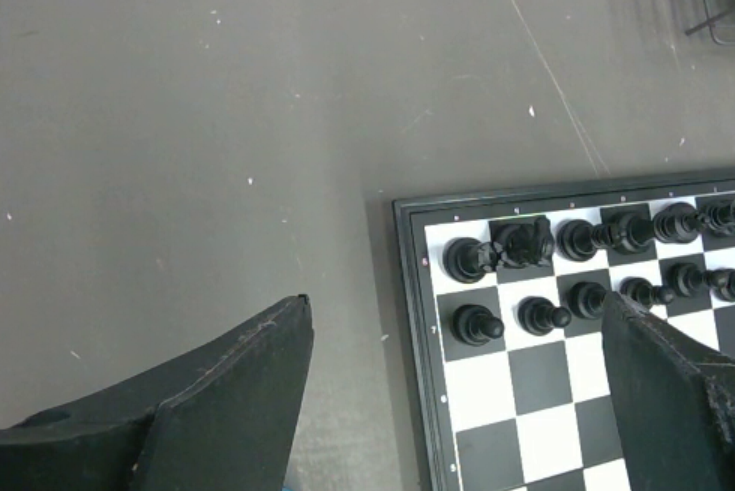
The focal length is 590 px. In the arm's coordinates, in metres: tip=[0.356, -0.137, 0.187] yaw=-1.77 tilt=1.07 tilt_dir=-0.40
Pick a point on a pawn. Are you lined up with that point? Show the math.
Pawn: at (540, 316)
Spot straight below the gripper: (345, 320)
Offset right in the image ≈ 0.097 m
Offset up in the image ≈ 0.002 m
Image right, in the arm's axes = (cos(yaw), sin(yaw)) = (cos(-1.77), sin(-1.77)) = (-0.198, -0.980)
Image up, in the arm's axes = (-sin(yaw), cos(yaw)) = (0.980, -0.198)
Move = offset right * image right + offset up * image up = 0.097 * (-0.198, -0.980) + 0.002 * (0.980, -0.198) = (-0.017, -0.095) m
New position = tip + move = (0.356, -0.137) + (-0.017, -0.095) = (0.339, -0.232) m
Length of the move = sqrt((-0.017)^2 + (-0.095)^2) = 0.097 m
Lined up (within 0.02 m)? 0.097 >= 0.02, so no
